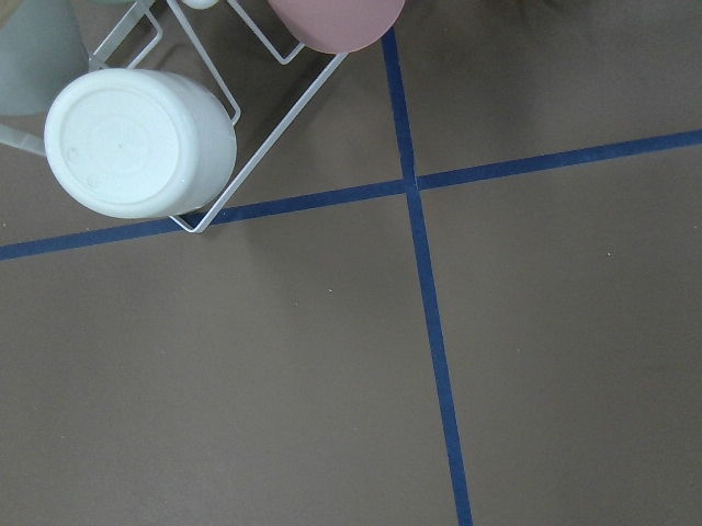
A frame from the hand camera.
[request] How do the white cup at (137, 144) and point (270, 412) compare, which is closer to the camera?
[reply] The white cup at (137, 144)
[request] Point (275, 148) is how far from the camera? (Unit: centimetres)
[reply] 35.3 centimetres
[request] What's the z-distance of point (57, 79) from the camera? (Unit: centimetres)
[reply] 26.0 centimetres
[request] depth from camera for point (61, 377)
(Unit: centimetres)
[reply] 36.6 centimetres
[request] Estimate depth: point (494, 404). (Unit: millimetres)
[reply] 355 millimetres
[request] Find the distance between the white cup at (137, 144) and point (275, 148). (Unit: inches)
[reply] 6.5 inches
